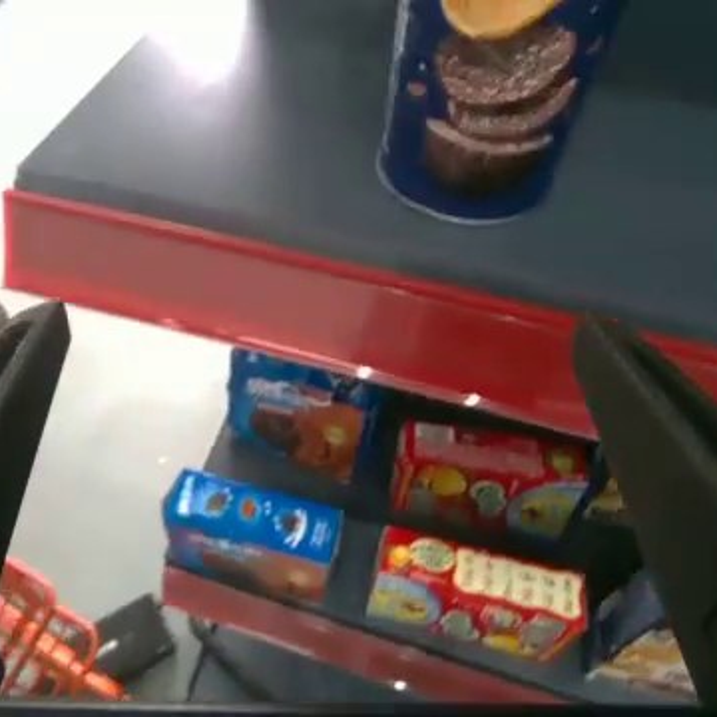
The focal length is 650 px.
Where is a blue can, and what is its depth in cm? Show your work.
Position in the image: (494, 66)
Edge pixels: (390, 90), (574, 115)
Size in the image = sqrt((574 - 390)^2 + (115 - 90)^2) = 186 px
Real size: about 6.1 cm
Depth = focal length * real size / size in the image = 650 * 6.1 / 186 = 21.3 cm
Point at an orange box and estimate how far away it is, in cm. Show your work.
Position in the image: (498, 600)
Edge pixels: (377, 570), (586, 623)
Size in the image = sqrt((586 - 377)^2 + (623 - 570)^2) = 216 px
Real size: about 15.1 cm
Depth = focal length * real size / size in the image = 650 * 15.1 / 216 = 45.4 cm
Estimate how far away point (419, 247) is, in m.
0.231
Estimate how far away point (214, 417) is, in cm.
131.2
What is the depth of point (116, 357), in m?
1.386
